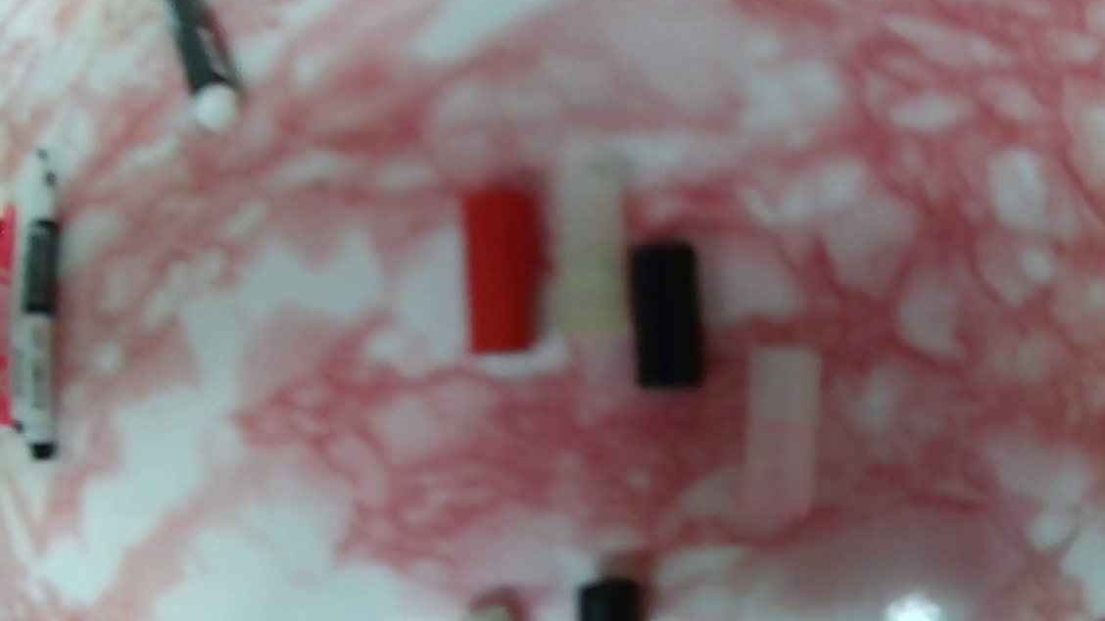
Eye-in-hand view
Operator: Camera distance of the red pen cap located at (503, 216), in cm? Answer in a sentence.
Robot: From the viewpoint of this photo, the red pen cap located at (503, 216) is 14.6 centimeters away.
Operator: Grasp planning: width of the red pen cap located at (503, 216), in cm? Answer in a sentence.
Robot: The red pen cap located at (503, 216) is approximately 1.7 centimeters in width.
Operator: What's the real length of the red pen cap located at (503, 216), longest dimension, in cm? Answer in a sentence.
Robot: In the real world, the longest dimension of the red pen cap located at (503, 216) is about 3.8 centimeters.
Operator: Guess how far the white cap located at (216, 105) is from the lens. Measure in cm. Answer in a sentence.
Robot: The depth of the white cap located at (216, 105) is 17.7 centimeters.
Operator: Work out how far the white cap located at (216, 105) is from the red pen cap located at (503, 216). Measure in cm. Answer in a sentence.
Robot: As the crow flies, the white cap located at (216, 105) to the red pen cap located at (503, 216) is 12.0 centimeters.
